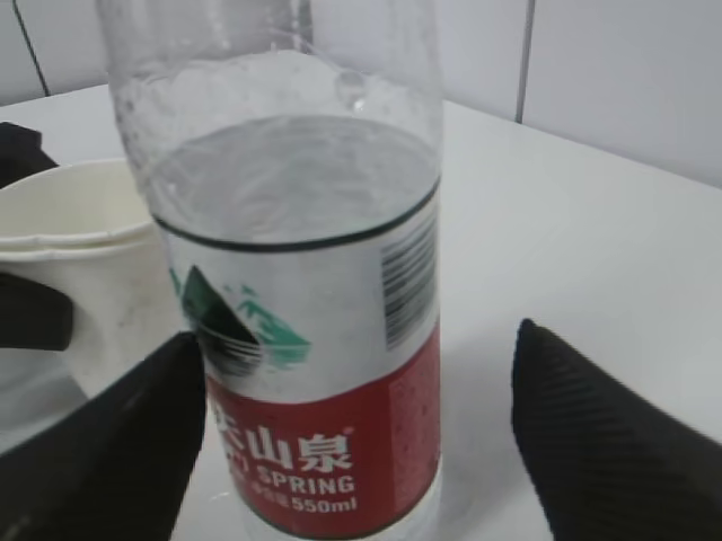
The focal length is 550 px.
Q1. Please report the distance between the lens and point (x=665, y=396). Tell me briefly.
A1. Around 21.8 cm.

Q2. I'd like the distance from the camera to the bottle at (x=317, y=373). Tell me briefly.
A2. Close to 10.9 cm.

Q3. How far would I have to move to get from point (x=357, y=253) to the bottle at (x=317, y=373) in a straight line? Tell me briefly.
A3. Just about 2.7 cm.

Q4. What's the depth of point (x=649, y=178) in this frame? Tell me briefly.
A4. Close to 37.1 cm.

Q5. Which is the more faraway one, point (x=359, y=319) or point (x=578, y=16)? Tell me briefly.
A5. My answer is point (x=578, y=16).

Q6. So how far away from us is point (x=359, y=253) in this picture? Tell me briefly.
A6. 9.9 cm.

